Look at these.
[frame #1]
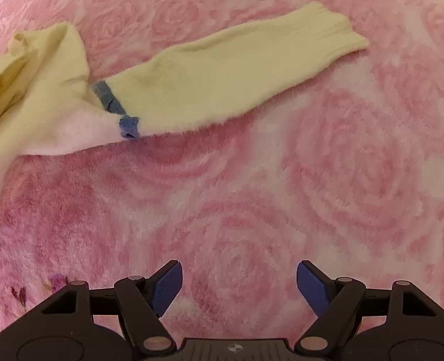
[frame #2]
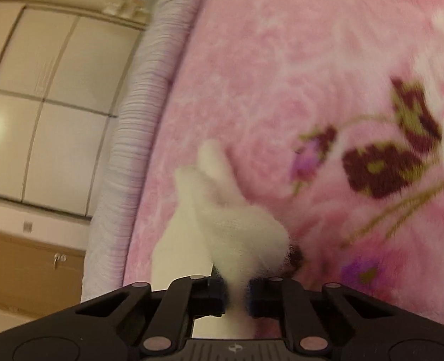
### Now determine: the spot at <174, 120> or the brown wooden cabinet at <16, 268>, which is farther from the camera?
brown wooden cabinet at <16, 268>

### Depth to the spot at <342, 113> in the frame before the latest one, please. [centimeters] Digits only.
20.8

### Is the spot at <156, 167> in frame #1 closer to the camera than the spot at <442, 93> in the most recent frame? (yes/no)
No

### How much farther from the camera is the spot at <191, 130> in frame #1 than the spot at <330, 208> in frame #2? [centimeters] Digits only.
7.8

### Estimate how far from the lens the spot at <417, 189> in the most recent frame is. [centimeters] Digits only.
9.3

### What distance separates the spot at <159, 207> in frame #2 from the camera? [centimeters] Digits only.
61.2

